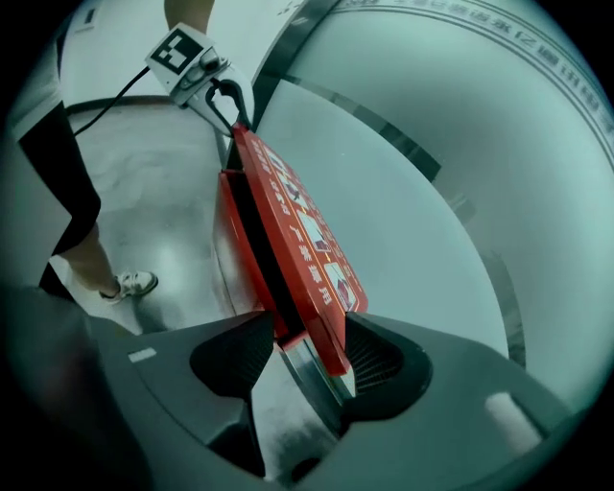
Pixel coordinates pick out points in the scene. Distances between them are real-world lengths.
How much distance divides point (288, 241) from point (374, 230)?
0.950ft

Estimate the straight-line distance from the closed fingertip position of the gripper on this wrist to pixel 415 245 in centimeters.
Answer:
29.3

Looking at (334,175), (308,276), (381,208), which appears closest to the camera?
(308,276)

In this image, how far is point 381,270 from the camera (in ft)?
1.09

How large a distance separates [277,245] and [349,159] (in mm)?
354

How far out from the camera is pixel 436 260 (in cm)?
24.2

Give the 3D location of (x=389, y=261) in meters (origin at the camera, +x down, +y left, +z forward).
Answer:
(0.045, -0.193, 0.314)

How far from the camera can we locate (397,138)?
0.25 metres

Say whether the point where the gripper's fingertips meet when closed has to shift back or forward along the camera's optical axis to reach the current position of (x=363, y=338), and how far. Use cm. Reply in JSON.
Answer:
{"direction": "back", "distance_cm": 4.0}

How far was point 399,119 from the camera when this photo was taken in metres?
0.24

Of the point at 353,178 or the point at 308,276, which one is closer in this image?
the point at 308,276

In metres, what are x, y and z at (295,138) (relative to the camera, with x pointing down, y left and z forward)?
(-0.389, 0.051, 0.471)

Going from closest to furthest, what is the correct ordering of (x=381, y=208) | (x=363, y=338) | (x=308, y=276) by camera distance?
1. (x=363, y=338)
2. (x=308, y=276)
3. (x=381, y=208)

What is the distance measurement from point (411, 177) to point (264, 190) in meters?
0.31

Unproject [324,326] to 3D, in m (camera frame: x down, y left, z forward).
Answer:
(0.055, -0.011, 0.086)

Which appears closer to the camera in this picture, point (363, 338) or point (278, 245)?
point (363, 338)

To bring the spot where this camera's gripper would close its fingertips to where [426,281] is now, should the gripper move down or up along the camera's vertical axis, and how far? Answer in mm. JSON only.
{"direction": "down", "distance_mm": 33}

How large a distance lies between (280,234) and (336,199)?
32.6 cm

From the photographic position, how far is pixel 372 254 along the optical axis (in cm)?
34.2

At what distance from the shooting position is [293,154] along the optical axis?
489 millimetres

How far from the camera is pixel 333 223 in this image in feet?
1.33

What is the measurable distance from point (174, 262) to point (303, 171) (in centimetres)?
61.2

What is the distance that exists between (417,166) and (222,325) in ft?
1.26

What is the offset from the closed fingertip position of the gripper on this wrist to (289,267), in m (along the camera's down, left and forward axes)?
(-0.036, 0.006, -0.009)

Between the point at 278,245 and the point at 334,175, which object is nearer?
the point at 278,245

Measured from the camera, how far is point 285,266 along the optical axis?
0.321ft

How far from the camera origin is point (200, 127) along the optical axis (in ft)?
3.67
